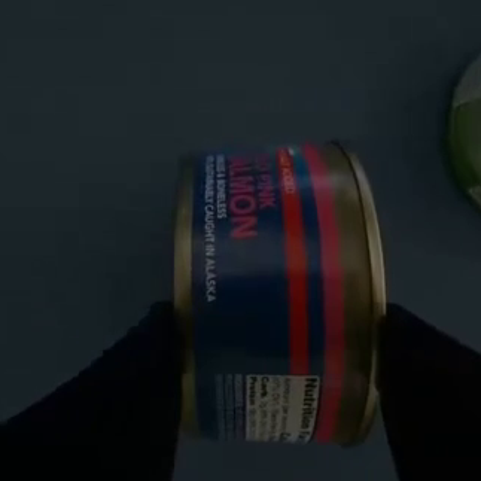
Query: How much space is there between your fingertips and the salmon tin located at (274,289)?
Result: 1.7 cm
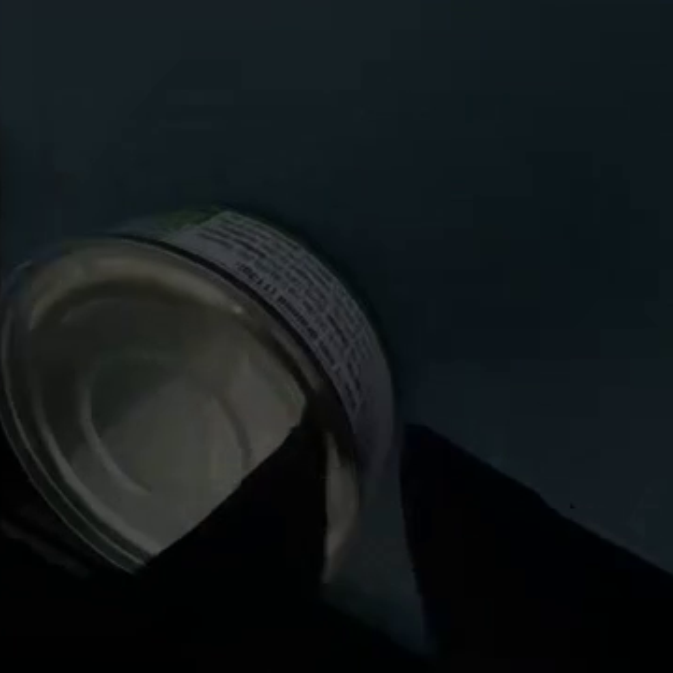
Query: How much space is there between your fingertips and the tilted can located at (178,382)?
a) 0.8 cm
b) 1.6 cm
c) 0.4 cm
d) 3.5 cm
Result: d
